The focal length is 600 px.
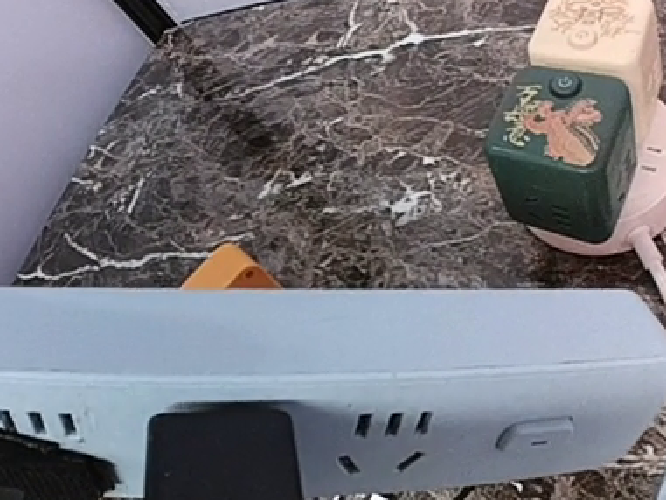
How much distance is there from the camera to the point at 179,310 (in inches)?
4.54

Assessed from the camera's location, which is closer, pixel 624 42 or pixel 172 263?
pixel 624 42

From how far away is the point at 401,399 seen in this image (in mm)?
112

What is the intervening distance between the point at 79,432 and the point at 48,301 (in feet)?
0.090

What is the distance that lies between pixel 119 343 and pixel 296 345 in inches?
1.31

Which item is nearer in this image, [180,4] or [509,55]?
[509,55]

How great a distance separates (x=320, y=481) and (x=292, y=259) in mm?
268

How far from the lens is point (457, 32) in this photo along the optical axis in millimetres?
435

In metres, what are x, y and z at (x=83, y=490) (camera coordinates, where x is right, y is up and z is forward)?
(-0.051, -0.050, 0.109)

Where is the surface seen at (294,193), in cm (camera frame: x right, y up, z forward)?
(-2.7, 4.0, 42.1)

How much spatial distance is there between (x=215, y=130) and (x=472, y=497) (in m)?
0.372

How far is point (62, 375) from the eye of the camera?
0.317ft

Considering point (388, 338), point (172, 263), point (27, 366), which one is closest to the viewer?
point (27, 366)

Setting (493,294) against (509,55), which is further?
(509,55)

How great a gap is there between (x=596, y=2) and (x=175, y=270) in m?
0.335

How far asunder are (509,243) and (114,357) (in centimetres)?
26.2

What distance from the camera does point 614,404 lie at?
0.124 m

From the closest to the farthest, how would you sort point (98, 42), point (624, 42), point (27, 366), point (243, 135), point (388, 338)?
point (27, 366), point (388, 338), point (624, 42), point (243, 135), point (98, 42)

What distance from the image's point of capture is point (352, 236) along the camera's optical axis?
37.7cm

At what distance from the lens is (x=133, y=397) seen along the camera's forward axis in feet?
0.331

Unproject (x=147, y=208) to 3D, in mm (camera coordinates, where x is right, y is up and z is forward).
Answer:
(-158, 36, 495)

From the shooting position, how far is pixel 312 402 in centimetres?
10.9

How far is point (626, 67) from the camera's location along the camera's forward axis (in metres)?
0.241
